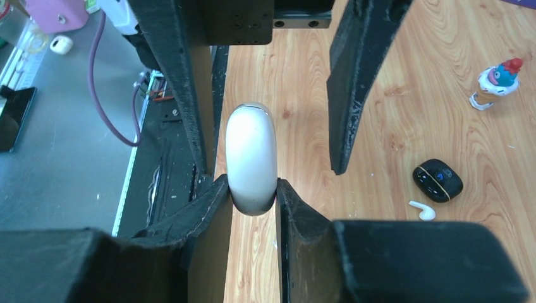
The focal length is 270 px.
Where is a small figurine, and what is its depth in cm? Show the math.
Pixel: (497, 78)
Endpoints: (487, 69), (505, 95)
Apparent size = sqrt((505 - 487)**2 + (95 - 69)**2) = 32 px
True size ~ 3.8 cm
Distance from the camera = focal length * true size / apparent size = 270 * 3.8 / 32 = 32.1 cm
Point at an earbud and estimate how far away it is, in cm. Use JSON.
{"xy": [428, 211], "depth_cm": 33.5}
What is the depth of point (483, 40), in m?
0.41
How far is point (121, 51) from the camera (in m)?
0.61
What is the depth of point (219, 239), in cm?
9.5
